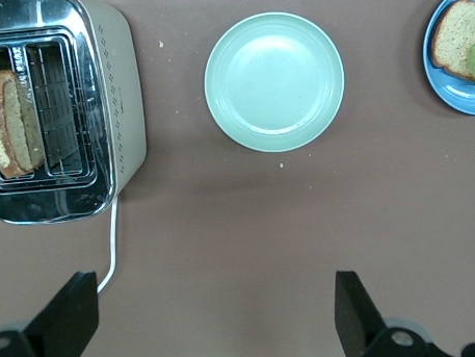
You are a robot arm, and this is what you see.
Question: Coming at the toaster from the side nearest the gripper: is that from the left or right in the image?
Answer: Right

Question: If the toaster is the target, which direction of camera turn would worsen the aim, left or right?
Answer: Right

